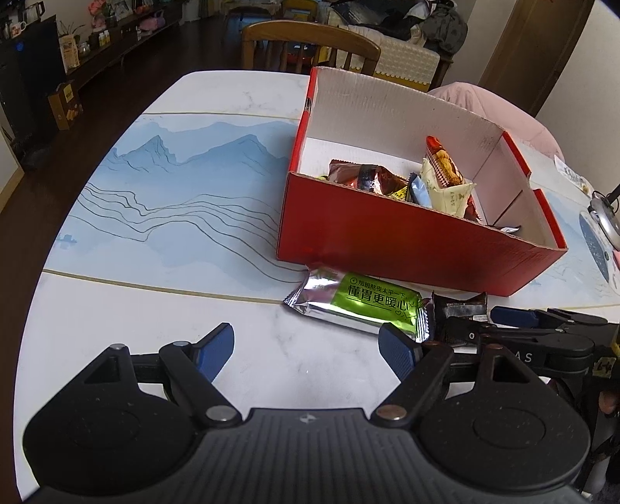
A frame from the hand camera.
Say whether the green snack packet at (360, 306) is located less than 13 centimeters from the camera that shot this.

no

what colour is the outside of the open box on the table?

red

depth check: the point at (495, 206) vs the point at (495, 239), which is farther

the point at (495, 206)

Give the depth of the point at (380, 84) relative to the camera.

approximately 30.0 centimeters

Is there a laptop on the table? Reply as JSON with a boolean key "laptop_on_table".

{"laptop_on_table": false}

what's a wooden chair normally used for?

It's used for sitting on.

